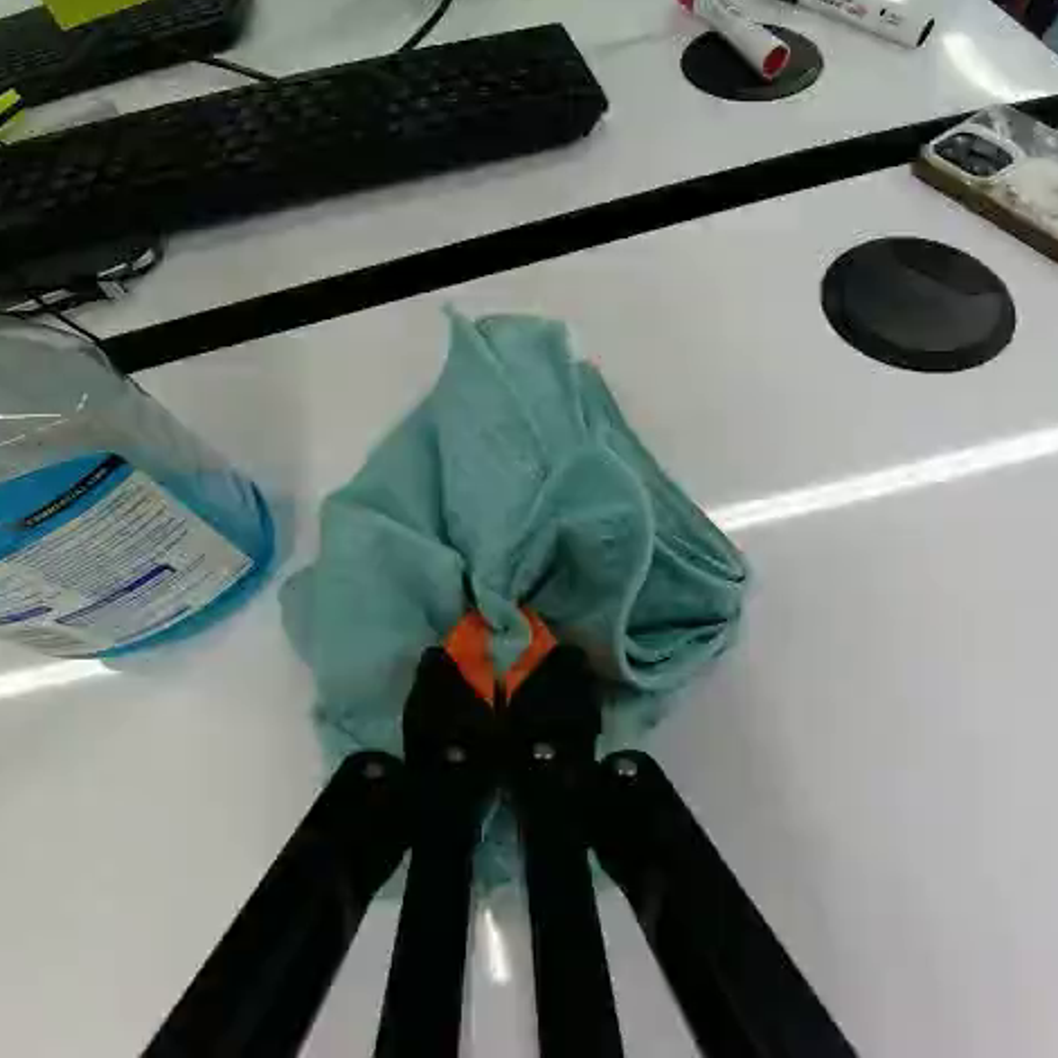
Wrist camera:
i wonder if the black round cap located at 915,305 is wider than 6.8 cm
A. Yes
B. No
A
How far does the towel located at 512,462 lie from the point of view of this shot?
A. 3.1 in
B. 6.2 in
B
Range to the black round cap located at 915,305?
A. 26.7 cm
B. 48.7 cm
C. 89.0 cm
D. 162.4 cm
A
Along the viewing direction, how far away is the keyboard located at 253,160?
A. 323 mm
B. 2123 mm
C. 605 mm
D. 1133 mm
A
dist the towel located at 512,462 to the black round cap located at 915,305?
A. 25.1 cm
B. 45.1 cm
A
